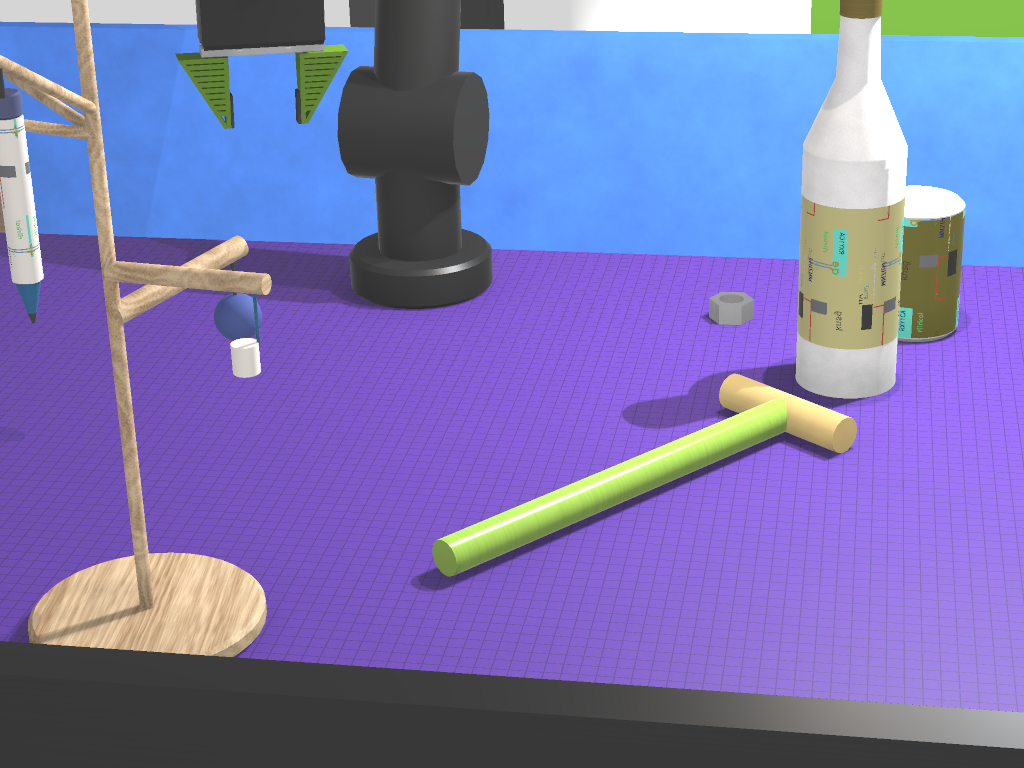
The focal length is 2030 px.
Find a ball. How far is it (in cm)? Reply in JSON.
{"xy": [236, 316], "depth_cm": 122.4}
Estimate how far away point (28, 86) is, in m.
1.186
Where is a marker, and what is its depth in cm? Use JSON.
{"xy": [19, 203], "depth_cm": 97.6}
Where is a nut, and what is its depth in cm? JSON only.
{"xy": [731, 308], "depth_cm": 166.3}
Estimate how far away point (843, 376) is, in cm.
152.1
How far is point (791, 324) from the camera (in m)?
1.666
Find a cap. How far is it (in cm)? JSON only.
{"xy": [245, 357], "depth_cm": 112.5}
